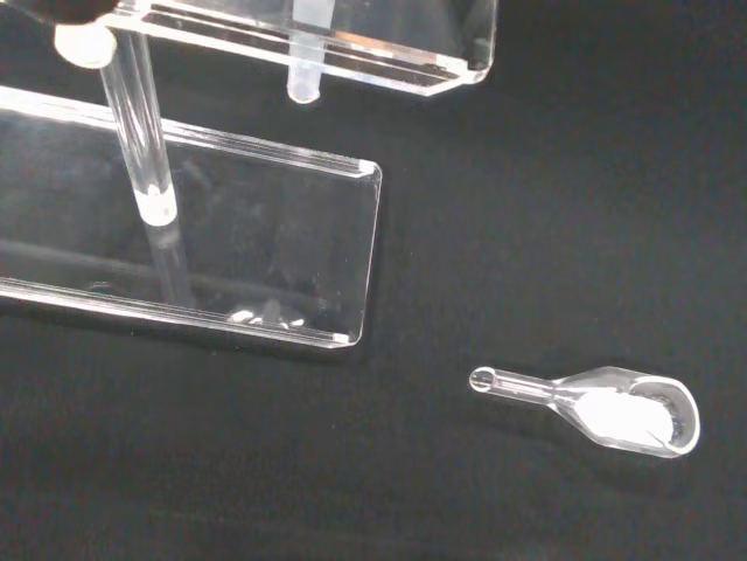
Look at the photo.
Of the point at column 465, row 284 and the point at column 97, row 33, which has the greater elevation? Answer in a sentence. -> It's the point at column 97, row 33.
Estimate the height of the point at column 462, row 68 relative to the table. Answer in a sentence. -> Its height is 18.5 centimeters.
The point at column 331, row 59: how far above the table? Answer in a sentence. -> Its height is 18.0 centimeters.
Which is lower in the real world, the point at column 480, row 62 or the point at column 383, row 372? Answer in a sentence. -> The point at column 383, row 372 is lower.
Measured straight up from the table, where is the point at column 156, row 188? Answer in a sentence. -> It's 3.7 centimeters up.
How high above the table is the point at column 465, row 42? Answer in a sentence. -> Its height is 18.5 centimeters.
